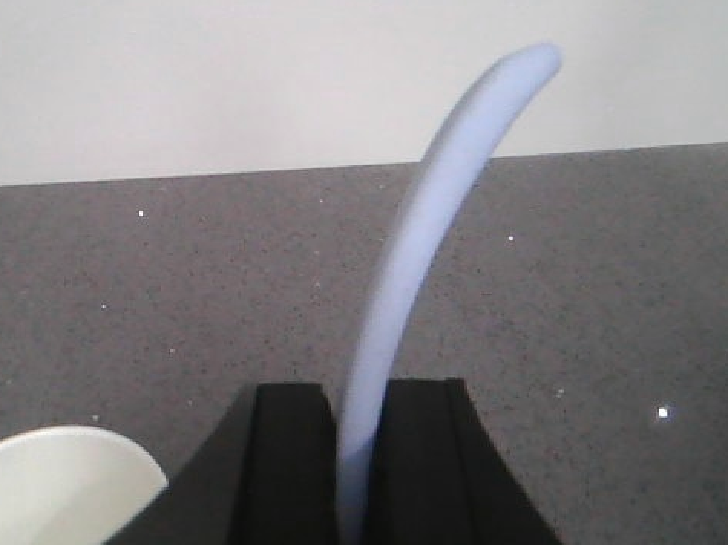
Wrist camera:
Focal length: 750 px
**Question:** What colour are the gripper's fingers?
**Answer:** Black

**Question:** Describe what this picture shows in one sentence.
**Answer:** Black gripper fingers hold a long, curved, pale blue object above a dark speckled surface, with part of a rounded white object at the lower left.

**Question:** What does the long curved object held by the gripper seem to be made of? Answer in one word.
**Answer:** Plastic

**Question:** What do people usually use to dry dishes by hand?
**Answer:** A tea towel

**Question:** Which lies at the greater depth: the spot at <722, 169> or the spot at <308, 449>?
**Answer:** The spot at <722, 169>

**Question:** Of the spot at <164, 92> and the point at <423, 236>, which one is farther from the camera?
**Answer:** The spot at <164, 92>

